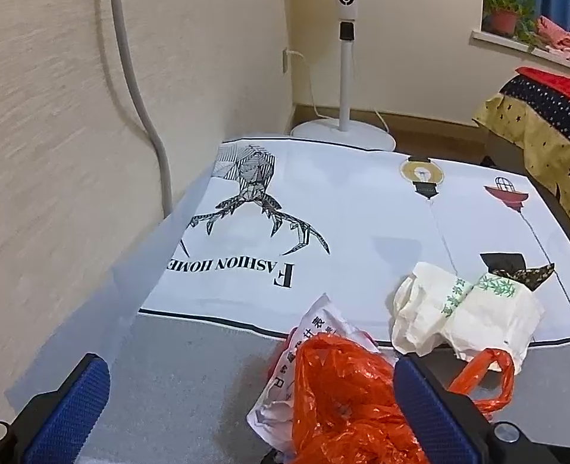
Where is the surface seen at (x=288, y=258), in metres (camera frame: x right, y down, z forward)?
(0.003, 0.026, 0.353)

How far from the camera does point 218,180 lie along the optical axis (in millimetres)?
471

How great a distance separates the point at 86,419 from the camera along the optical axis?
0.084 metres

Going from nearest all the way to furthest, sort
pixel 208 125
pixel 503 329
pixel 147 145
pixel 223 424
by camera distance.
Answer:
pixel 223 424 → pixel 503 329 → pixel 147 145 → pixel 208 125

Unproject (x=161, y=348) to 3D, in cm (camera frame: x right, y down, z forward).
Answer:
(-9.4, 9.0, 26.1)

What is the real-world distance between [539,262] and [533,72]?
2.748 ft

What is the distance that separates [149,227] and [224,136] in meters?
0.265

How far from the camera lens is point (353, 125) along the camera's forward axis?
1391 mm

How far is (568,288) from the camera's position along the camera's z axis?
311 mm

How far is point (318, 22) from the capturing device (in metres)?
1.279

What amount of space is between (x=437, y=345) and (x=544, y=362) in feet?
0.382

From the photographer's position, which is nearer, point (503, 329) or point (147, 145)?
point (503, 329)

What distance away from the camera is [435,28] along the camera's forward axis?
1.233 meters

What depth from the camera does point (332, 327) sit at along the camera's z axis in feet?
0.656

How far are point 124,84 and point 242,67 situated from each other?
1.336ft

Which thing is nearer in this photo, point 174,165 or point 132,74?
point 132,74

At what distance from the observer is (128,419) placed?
0.210m

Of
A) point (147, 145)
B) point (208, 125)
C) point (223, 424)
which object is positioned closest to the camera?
point (223, 424)

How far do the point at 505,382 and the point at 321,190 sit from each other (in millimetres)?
323

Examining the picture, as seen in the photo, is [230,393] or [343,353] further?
[230,393]

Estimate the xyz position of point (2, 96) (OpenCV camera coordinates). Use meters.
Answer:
(-0.136, -0.070, 0.131)

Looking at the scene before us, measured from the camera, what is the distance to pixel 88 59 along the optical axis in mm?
197

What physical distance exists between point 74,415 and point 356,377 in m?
0.125
